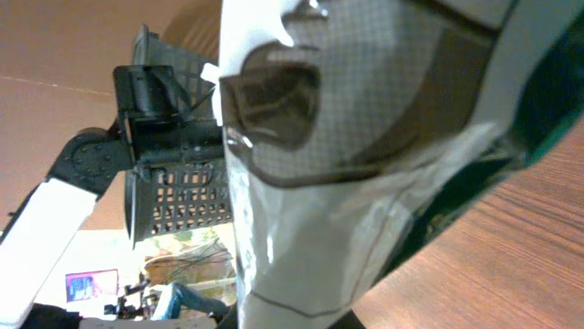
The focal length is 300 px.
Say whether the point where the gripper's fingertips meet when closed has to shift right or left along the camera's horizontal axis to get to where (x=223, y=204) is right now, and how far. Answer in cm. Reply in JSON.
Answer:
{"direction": "left", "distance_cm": 14.7}

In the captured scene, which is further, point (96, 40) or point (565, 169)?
point (96, 40)

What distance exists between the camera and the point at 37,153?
778mm

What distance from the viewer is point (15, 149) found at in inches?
29.59

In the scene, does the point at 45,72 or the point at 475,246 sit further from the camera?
the point at 45,72

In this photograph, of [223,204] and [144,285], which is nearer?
[223,204]

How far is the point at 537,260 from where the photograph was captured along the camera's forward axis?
26.0 centimetres

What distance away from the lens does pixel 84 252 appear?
2.046 metres

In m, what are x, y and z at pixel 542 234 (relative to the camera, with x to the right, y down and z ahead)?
(0.223, 0.062, 0.258)

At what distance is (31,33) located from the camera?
0.696 meters

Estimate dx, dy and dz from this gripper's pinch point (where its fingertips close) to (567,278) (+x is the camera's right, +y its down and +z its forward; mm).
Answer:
(230, 60, 149)

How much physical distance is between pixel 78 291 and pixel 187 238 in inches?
32.32

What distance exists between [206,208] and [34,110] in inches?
21.12

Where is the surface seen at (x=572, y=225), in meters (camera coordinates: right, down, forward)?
(0.234, 0.051, 0.242)

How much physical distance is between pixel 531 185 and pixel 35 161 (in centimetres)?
103.2

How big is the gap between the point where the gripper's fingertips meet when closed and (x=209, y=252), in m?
2.629

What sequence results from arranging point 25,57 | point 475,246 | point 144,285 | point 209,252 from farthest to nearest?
point 209,252, point 144,285, point 25,57, point 475,246

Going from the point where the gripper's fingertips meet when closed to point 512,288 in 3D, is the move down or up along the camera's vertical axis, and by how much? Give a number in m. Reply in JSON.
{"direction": "down", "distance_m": 0.082}

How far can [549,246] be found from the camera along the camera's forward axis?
254 millimetres

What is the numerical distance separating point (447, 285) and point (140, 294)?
2.202m

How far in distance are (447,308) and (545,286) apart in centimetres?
10.0

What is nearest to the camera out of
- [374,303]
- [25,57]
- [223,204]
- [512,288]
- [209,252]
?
[512,288]

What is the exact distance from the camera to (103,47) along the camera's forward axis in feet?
2.554

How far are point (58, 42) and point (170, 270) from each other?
6.550 feet

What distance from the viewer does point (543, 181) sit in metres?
0.259

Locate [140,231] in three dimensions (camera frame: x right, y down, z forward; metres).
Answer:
(-0.282, 0.129, 0.556)

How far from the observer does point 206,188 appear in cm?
62.2
